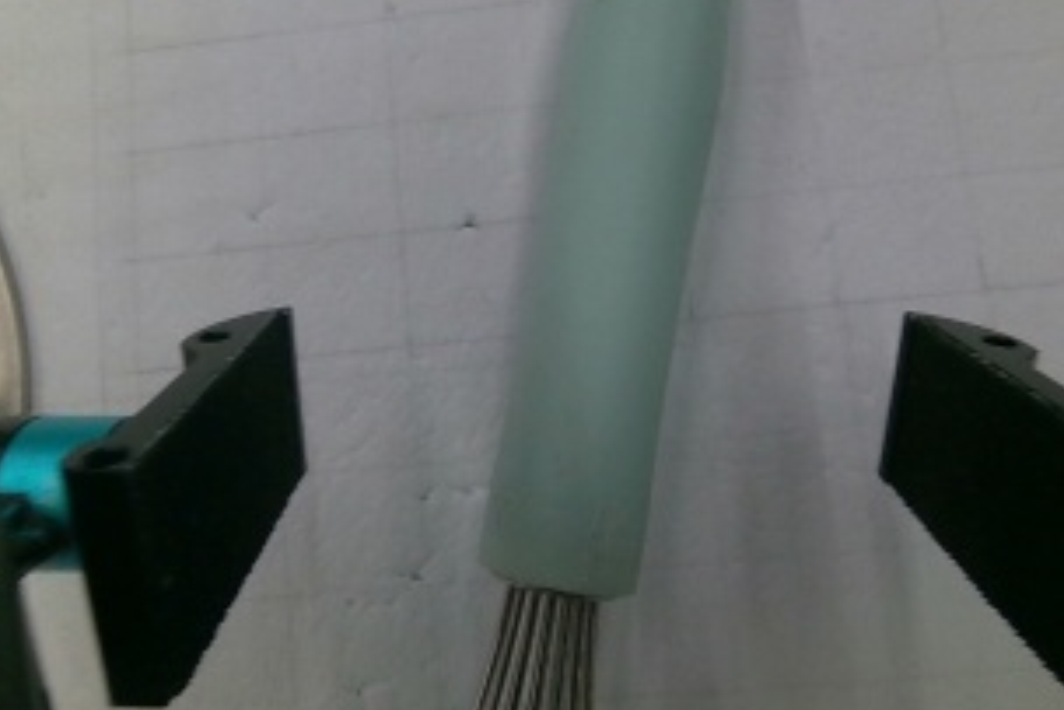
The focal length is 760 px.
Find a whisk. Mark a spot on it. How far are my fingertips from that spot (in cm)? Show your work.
Where the fingertips would meet: at (583, 365), depth ≈ 11.4 cm
Whisk: at (649, 26), depth ≈ 11.7 cm
Ahead = object depth − fingertip depth = 11.7 − 11.4 = 0.3 cm
Right of the fingertips ≈ 1.1 cm
Down from the fingertips ≈ -5.2 cm
Straight-line distance = √(ahead² + right² + down²) = √(0.3² + 1.1² + (-5.2)²) = 5.3 cm
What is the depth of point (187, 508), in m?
0.07
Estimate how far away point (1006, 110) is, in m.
0.13
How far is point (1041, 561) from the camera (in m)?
0.07
